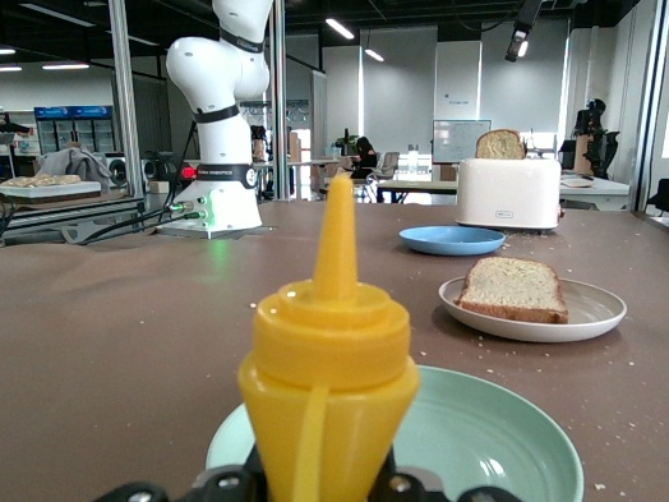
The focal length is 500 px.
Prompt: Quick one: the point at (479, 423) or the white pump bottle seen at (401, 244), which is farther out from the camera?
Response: This image doesn't seem to have a white pump bottle in it.

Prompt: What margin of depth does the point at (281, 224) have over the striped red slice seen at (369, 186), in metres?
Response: This image doesn't seem to have a striped red slice in it.

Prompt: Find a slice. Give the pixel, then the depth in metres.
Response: (510, 288), 0.552 meters

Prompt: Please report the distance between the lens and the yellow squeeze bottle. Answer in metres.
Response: The yellow squeeze bottle sits about 0.105 meters away.

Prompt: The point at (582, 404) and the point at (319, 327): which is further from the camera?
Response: The point at (582, 404).

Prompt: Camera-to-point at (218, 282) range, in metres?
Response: 0.702 meters, roughly.

